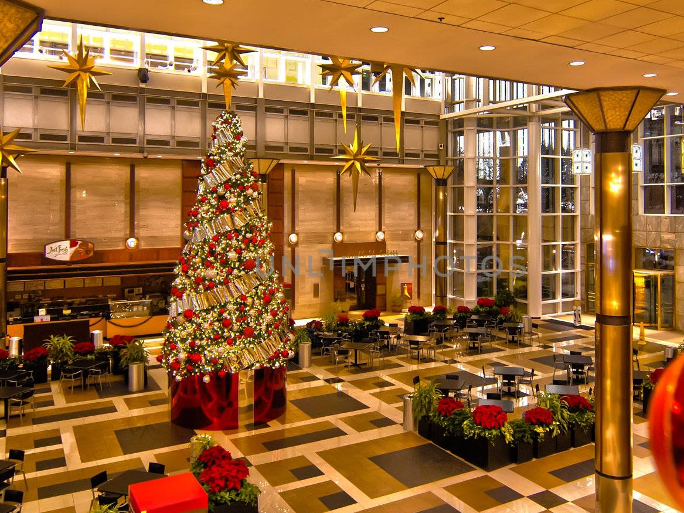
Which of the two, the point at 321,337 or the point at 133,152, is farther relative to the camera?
the point at 133,152

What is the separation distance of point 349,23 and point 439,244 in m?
17.8

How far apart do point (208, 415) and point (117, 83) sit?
11584mm

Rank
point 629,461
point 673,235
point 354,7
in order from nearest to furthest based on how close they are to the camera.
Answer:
point 354,7
point 629,461
point 673,235

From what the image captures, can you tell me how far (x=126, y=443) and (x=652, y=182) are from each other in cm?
1701

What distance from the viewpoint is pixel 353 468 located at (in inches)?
363

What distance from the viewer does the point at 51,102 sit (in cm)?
1817

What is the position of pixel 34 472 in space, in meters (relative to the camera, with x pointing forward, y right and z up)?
(9.45, -4.29, -3.03)

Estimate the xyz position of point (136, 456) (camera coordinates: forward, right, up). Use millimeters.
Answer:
(9877, -3033, -2963)

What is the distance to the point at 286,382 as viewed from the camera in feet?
44.3

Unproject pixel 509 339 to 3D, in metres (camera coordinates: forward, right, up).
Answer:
(18.10, 4.72, -2.33)

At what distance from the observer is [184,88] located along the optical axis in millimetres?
19737

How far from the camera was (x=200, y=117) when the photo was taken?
1996cm

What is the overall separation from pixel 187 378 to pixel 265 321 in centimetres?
161

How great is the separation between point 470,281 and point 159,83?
11922mm

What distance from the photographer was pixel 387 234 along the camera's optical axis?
23749mm

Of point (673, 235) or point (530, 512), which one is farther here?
point (673, 235)

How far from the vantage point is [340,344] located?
50.2ft

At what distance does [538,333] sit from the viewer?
63.1ft

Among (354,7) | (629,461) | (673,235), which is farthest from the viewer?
(673,235)

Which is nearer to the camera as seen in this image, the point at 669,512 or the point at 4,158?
the point at 669,512

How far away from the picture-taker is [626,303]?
22.8 feet

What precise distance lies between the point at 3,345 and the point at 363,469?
1038 cm
